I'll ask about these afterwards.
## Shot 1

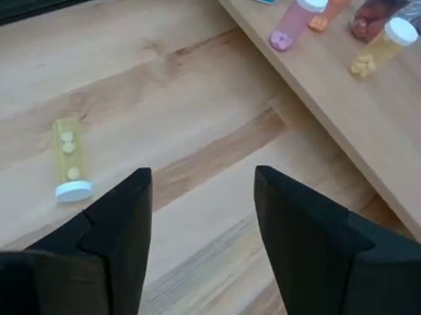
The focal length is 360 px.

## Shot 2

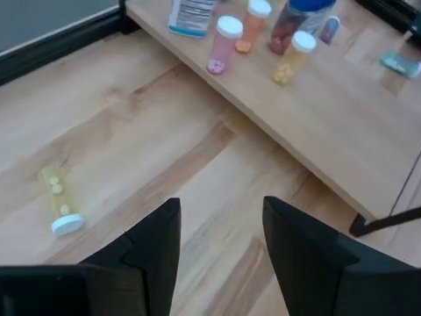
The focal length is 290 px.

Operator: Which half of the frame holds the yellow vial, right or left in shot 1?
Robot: left
